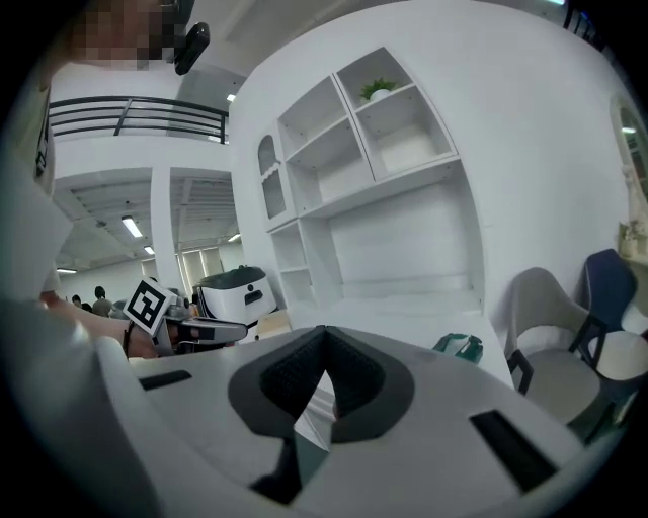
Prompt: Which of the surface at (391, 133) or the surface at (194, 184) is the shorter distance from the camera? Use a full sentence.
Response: Out of the surface at (391, 133) and the surface at (194, 184), closest to the camera is the surface at (391, 133).

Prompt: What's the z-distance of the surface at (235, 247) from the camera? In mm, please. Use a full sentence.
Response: Looking through the camera, the surface at (235, 247) is about 5243 mm away.

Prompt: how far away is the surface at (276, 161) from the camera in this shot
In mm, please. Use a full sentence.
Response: The photo places the surface at (276, 161) at a depth of 755 mm.

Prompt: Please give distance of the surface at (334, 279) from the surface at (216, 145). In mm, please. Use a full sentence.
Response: The actual distance between the surface at (334, 279) and the surface at (216, 145) is close to 2327 mm.

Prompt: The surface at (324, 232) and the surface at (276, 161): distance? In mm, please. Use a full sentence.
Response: The 3D distance between the surface at (324, 232) and the surface at (276, 161) comes to 489 mm.

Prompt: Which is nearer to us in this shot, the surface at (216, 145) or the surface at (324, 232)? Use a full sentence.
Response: Comparing how far the surface at (216, 145) and the surface at (324, 232) are from the camera, the nearer is the surface at (324, 232).

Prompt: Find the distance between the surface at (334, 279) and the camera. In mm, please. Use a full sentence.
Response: The range from the camera to the surface at (334, 279) is 895 mm.

